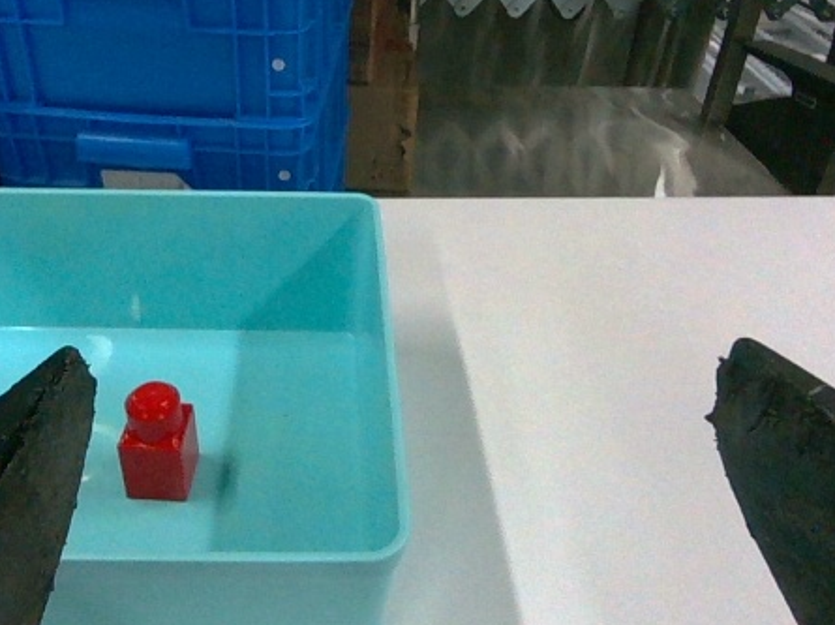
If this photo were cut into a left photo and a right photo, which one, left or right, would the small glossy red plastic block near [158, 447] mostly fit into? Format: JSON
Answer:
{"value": "left"}
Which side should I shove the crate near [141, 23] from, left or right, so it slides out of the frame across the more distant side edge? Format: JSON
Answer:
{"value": "left"}
